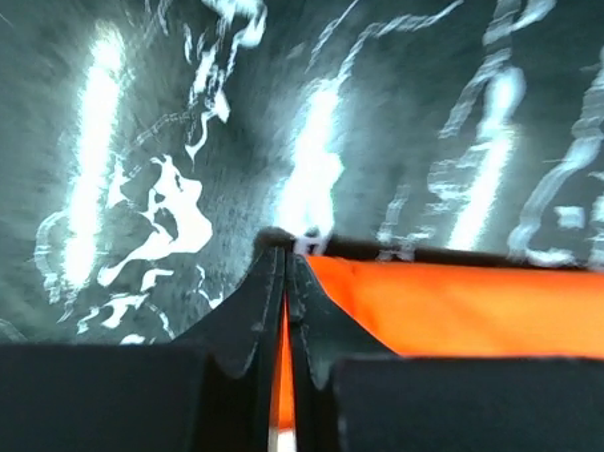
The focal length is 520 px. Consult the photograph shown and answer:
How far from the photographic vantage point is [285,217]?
202 millimetres

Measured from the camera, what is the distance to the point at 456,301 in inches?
8.44

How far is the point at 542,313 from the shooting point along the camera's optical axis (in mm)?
222

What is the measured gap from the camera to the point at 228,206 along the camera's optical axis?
196 millimetres

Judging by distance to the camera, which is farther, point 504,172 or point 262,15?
point 504,172

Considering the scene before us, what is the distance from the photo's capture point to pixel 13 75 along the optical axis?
6.51 inches

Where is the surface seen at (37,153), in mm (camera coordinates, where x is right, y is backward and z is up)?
(-92, -177, 25)

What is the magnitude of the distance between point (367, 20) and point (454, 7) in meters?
0.03

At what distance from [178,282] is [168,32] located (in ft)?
0.31

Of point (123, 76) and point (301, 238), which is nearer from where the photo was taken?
point (123, 76)

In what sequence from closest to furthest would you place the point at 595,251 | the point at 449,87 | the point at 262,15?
1. the point at 262,15
2. the point at 449,87
3. the point at 595,251

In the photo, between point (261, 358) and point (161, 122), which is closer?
point (261, 358)

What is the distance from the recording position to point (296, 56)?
0.18 metres

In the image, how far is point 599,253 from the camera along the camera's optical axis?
0.761ft

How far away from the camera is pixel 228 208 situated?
0.20 m

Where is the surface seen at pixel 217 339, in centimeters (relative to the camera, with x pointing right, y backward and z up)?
(-1.3, -8.2, -1.8)

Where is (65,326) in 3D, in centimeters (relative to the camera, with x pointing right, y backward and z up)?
(-9.5, -20.7, -4.0)

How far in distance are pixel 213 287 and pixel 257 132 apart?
0.07m

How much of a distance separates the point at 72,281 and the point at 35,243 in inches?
0.79

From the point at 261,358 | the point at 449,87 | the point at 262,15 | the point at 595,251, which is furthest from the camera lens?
the point at 595,251

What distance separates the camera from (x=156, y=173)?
18.7 centimetres
